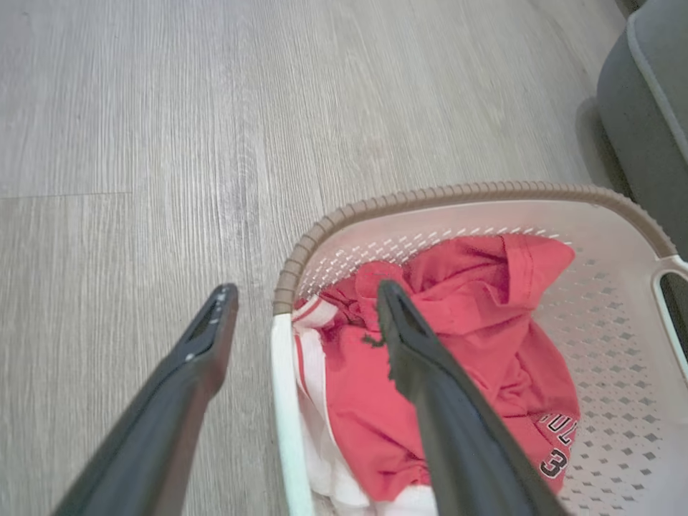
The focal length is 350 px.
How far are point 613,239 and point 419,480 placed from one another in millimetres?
237

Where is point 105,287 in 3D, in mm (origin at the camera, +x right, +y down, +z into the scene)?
(-202, 25, 279)

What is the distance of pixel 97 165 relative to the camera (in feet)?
0.995

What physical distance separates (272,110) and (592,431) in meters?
0.428

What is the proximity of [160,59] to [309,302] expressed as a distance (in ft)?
1.036

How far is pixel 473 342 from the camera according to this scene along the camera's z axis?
0.940 ft

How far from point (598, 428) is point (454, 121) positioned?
0.359m

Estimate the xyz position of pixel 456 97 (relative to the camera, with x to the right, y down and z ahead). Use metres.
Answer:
(0.149, -0.213, 0.464)

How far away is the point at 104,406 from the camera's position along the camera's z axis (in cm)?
25.6

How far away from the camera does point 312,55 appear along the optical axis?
16.25 inches

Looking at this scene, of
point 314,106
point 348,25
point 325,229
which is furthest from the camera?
point 348,25

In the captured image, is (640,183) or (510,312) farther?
(640,183)

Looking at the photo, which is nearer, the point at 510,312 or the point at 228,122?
the point at 510,312

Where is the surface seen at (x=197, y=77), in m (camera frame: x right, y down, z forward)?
(-0.160, -0.198, 0.359)

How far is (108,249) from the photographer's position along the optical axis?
287mm

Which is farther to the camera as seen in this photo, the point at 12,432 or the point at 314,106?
the point at 314,106

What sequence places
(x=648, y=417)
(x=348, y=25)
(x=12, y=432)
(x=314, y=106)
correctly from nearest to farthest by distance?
(x=12, y=432) → (x=648, y=417) → (x=314, y=106) → (x=348, y=25)

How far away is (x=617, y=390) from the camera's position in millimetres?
302

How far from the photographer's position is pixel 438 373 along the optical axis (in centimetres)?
8.0

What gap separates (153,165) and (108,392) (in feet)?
0.671

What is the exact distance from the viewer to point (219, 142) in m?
0.346

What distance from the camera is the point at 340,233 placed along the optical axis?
22.2cm

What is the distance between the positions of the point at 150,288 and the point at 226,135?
0.565ft
